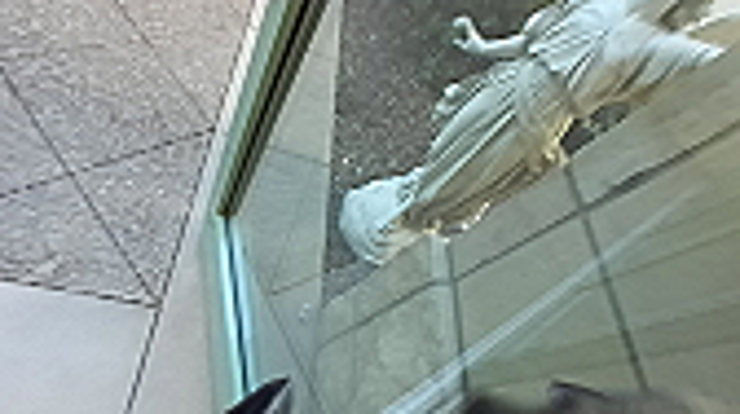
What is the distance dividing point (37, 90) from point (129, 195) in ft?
1.62

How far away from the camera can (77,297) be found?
105.5 cm

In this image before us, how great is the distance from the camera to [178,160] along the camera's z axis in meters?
1.39

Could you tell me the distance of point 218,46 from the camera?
1.76 meters

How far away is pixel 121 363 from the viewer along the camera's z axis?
101.9cm

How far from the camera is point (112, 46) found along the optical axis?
5.021ft

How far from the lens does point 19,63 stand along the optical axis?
4.391 ft

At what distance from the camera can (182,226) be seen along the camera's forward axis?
4.168ft

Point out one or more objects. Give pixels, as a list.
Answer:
- pale statue (495, 134)

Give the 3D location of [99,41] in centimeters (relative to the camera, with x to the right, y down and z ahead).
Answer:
(-102.8, -63.2, 151.5)

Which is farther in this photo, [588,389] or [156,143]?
[156,143]

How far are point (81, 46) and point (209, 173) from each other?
72.4cm

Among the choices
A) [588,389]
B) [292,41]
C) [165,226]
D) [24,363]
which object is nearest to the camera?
[588,389]

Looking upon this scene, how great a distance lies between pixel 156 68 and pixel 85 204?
2.165ft

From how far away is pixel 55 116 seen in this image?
4.232 feet

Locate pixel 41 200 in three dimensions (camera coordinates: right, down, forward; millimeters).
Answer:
(-937, -19, 1139)

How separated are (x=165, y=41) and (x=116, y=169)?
67.3cm

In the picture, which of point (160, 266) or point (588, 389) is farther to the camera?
point (160, 266)
